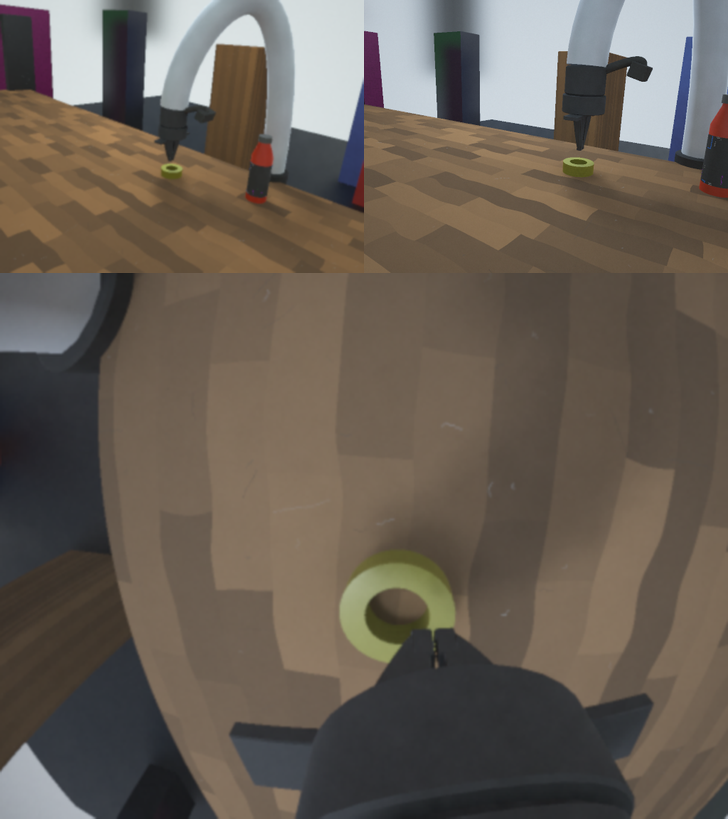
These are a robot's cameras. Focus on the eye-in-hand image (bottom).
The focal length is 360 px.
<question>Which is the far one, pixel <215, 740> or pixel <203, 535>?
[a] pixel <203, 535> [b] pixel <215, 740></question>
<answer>[b] pixel <215, 740></answer>
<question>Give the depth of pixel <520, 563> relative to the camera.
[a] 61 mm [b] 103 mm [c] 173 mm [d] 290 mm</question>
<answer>[c] 173 mm</answer>
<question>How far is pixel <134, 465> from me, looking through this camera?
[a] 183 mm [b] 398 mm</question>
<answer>[a] 183 mm</answer>
